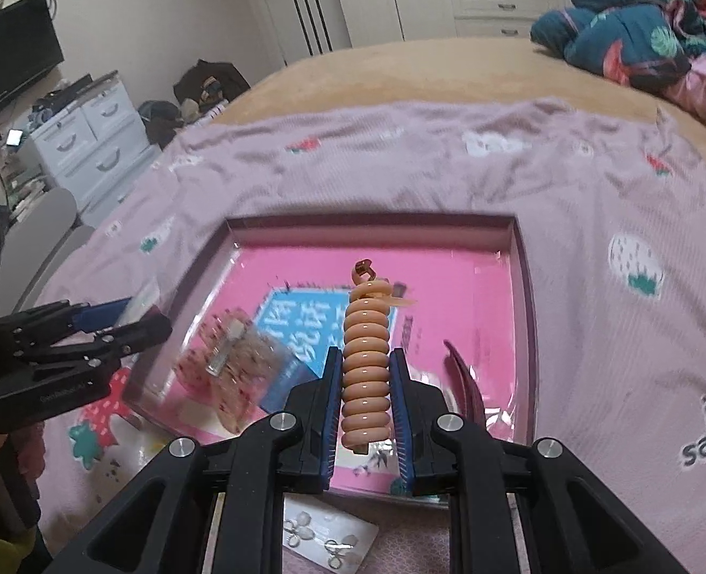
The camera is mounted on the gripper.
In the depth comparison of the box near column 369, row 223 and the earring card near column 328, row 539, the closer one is the earring card.
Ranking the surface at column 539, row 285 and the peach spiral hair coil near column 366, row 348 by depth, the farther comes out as the surface at column 539, row 285.
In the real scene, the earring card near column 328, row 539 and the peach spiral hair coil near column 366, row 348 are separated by 5.3 inches, point to point.
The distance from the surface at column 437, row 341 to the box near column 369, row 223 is 5.1 inches.
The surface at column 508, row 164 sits 13.5 inches from the camera.
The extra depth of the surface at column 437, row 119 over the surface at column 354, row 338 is 12.8 inches.
